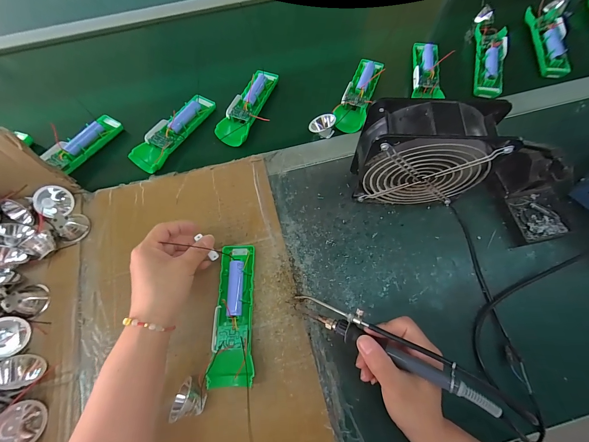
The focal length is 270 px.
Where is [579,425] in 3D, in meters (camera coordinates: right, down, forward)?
(0.801, 0.575, 0.762)

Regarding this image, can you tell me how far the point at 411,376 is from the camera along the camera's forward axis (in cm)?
25.0

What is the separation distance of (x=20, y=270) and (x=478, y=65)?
0.712 metres

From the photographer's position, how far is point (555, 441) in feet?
2.674

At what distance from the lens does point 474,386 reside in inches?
8.98

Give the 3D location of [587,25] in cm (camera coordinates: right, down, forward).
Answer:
(47.2, -31.6, 43.8)

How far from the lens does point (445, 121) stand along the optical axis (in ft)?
0.849

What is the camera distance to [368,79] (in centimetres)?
42.6

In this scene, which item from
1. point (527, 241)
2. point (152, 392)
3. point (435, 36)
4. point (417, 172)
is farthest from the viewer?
point (435, 36)

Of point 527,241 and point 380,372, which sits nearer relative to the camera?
point 380,372

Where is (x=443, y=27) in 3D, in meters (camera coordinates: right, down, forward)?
(0.324, -0.421, 0.589)

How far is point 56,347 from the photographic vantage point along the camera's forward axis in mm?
319

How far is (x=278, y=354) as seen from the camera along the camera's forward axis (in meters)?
0.323

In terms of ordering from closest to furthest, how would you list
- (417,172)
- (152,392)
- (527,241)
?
(152,392)
(417,172)
(527,241)

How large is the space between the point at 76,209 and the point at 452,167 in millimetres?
489

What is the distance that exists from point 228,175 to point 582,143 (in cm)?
49.2

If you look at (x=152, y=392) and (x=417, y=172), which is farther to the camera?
(x=417, y=172)

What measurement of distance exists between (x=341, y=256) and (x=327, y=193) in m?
0.094

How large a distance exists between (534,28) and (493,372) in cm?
50.9

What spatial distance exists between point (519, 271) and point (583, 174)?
0.154 m

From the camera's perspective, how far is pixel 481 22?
17.51 inches

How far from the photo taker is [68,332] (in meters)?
0.325
